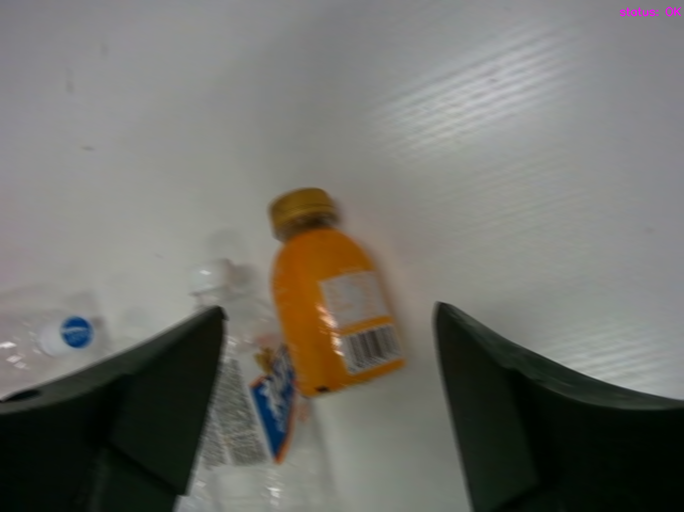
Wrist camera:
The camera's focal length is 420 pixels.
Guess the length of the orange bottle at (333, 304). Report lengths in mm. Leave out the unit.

121

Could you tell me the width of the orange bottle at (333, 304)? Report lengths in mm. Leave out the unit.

64

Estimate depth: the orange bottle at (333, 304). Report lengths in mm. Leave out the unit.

229

